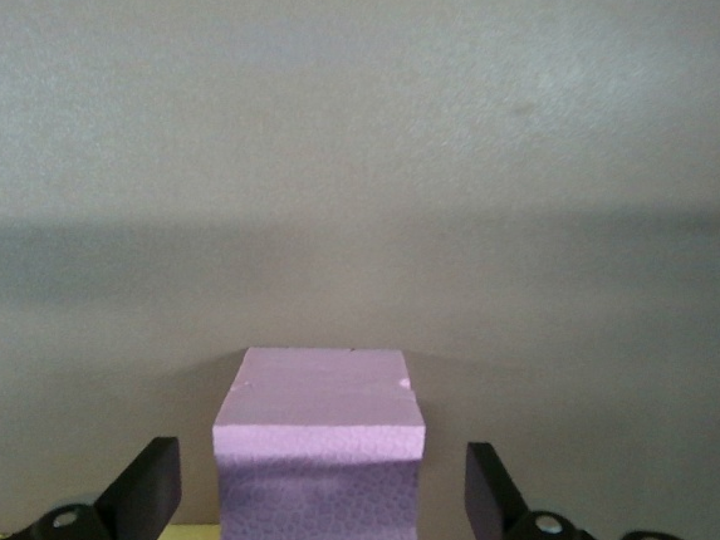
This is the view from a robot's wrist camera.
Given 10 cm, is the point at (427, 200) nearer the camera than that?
No
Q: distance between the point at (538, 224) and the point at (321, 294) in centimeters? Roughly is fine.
9
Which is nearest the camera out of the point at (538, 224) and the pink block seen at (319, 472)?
pink block seen at (319, 472)
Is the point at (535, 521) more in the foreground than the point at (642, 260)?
Yes
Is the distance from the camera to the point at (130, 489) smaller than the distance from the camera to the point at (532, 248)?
Yes
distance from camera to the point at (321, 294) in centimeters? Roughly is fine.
18
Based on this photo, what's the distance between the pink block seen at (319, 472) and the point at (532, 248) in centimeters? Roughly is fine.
11
